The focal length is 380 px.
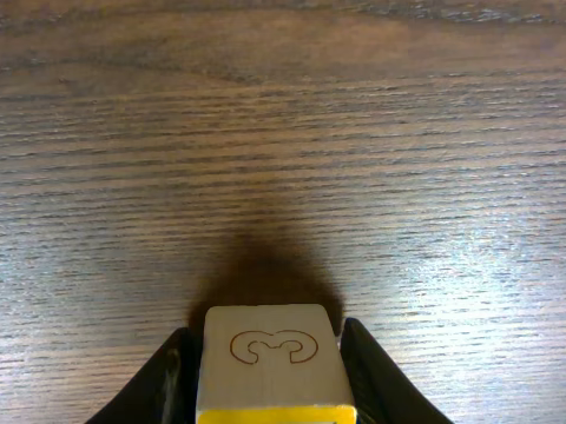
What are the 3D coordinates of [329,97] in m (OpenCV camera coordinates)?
(0.009, -0.023, 0.078)

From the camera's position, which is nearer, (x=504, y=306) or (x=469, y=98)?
(x=469, y=98)

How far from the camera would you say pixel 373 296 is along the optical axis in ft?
0.321

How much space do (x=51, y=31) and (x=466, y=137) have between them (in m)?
0.085

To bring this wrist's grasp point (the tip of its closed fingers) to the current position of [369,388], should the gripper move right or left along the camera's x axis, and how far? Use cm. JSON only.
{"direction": "right", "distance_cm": 2.3}

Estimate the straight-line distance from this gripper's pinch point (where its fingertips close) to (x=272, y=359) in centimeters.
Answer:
1.7

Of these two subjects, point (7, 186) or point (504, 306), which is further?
point (504, 306)

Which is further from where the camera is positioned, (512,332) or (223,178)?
(512,332)

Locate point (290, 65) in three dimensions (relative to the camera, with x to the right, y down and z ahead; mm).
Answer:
(1, -28, 74)

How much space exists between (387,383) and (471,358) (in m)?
0.053

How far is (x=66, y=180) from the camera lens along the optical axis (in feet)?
0.259

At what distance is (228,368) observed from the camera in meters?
0.076

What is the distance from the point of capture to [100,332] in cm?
9.5

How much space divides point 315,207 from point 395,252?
0.91 inches

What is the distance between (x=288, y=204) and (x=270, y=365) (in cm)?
3.4

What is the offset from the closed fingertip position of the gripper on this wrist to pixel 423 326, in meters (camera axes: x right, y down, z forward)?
(0.044, -0.004, 0.008)

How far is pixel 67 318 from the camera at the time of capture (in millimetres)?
92

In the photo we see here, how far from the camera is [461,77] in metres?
0.078

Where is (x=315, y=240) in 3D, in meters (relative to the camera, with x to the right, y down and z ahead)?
(0.007, 0.007, 0.090)

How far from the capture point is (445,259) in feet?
0.312

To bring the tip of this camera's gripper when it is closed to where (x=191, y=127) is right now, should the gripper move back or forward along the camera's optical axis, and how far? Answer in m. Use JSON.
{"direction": "back", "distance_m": 0.018}

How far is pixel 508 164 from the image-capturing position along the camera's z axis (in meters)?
0.087

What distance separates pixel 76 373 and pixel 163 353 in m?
0.041

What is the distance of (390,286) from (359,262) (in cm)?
1.1

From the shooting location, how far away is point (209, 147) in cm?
7.9
